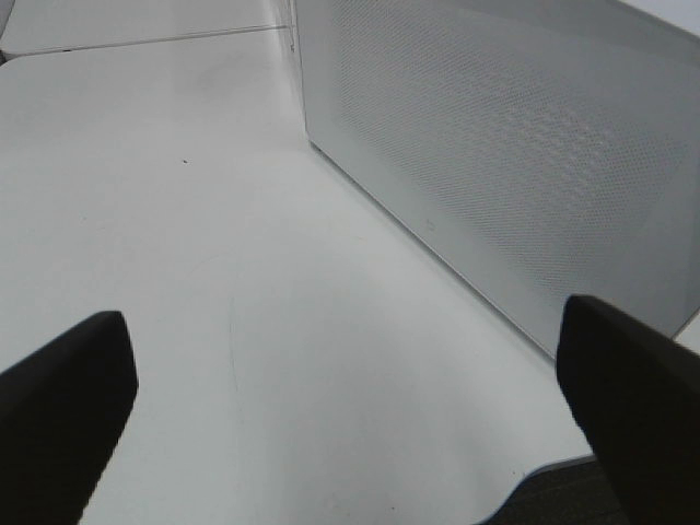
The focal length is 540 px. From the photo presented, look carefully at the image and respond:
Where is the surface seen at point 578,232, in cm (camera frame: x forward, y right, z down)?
(30.4, 12.9, -0.3)

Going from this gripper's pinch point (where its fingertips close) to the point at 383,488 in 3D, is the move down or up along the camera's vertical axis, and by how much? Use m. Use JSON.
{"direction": "down", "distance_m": 0.129}

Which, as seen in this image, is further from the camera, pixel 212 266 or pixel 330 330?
pixel 212 266

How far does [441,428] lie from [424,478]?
0.04m

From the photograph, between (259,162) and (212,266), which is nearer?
(212,266)

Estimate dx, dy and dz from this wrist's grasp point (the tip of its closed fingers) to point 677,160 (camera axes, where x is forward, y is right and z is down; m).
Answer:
(0.114, 0.142, -0.065)

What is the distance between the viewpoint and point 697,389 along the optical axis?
8.1 cm

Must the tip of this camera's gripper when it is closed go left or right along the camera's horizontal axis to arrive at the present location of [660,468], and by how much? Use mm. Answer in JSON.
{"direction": "right", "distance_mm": 52}

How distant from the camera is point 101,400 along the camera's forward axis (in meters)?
0.11

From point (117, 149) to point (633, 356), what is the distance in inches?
22.29

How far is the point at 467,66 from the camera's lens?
1.028ft

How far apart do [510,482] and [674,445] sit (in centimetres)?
29.8

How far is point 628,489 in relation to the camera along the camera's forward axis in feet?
0.33

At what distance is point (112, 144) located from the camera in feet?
1.88

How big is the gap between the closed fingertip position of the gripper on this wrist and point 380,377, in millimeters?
287

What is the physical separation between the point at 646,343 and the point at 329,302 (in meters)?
0.35

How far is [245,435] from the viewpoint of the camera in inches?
14.62

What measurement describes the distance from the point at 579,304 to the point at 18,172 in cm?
58.0

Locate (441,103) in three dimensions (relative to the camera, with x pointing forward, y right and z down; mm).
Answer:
(349, 60, -87)

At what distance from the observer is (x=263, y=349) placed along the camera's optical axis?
41.4 cm

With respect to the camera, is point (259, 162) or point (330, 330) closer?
point (330, 330)

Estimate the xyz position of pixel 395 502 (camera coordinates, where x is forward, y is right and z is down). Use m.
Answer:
(0.344, 0.030, 0.167)

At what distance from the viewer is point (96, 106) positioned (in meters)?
0.62

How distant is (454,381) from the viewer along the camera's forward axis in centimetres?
39.6

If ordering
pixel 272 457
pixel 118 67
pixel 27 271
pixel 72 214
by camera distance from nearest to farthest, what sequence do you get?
pixel 272 457
pixel 27 271
pixel 72 214
pixel 118 67

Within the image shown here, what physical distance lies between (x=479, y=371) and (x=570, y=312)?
29.8 cm

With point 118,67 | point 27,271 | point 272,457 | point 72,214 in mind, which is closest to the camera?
point 272,457
